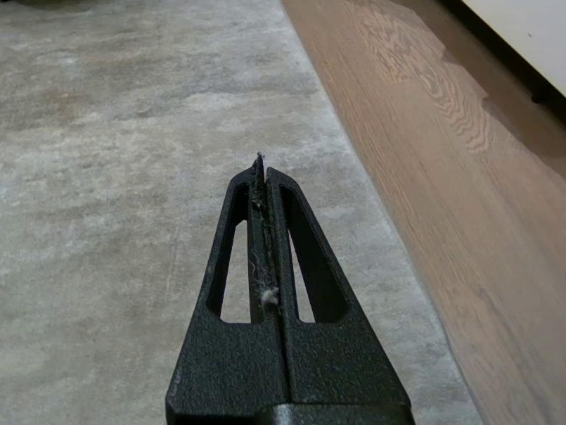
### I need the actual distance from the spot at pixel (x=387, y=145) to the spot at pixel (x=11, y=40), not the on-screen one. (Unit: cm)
118.8 cm

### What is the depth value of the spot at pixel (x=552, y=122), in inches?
48.0 in

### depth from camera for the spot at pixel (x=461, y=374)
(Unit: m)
0.771 m

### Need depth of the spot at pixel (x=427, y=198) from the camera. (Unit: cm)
102.0 cm

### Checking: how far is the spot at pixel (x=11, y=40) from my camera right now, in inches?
52.1 in

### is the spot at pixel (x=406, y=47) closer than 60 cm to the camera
no

